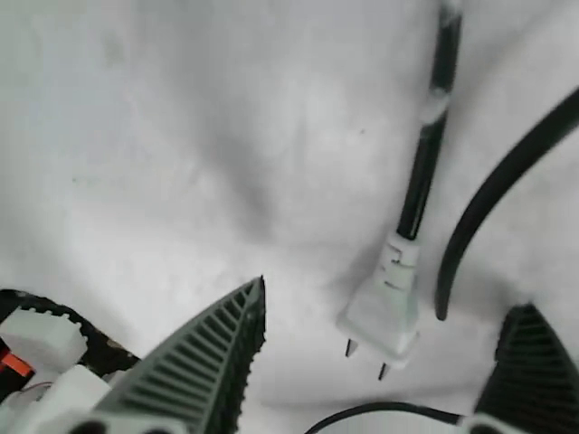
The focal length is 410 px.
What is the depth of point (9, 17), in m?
0.10
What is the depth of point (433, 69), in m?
0.07
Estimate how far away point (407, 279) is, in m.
0.11
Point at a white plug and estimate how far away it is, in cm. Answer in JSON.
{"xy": [378, 320], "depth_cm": 12.2}
